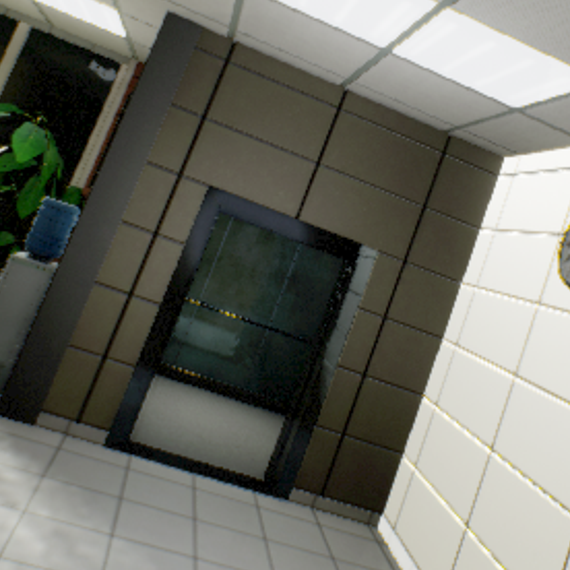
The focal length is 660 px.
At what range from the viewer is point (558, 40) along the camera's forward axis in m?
2.98

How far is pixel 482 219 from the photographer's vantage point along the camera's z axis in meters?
5.67

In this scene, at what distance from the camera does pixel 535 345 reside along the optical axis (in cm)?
432

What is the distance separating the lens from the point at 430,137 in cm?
552

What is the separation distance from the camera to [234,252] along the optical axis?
7.96 metres

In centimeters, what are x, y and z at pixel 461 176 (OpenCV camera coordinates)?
(156, -97, 560)

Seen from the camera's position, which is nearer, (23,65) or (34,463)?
(34,463)

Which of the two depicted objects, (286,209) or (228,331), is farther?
(228,331)

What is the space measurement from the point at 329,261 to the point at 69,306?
362 cm

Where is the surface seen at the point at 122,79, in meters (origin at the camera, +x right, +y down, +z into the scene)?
(-1.88, -2.46, 7.66)

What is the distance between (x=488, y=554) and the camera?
13.8ft

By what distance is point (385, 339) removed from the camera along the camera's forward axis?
567cm

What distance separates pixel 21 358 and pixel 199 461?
162cm

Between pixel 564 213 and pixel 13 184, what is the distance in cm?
562

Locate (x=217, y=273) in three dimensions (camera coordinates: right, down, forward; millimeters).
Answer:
(-751, -202, 7960)

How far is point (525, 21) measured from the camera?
292cm

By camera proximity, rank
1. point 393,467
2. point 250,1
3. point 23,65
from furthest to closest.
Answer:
point 23,65, point 393,467, point 250,1

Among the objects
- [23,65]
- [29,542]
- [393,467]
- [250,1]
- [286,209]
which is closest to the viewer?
[29,542]

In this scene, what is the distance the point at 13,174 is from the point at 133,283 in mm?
3416

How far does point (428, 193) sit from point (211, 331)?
3.46m

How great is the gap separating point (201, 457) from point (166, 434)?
0.43 metres

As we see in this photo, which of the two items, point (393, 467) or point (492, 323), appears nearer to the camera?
point (492, 323)

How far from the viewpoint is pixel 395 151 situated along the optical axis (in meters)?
5.49
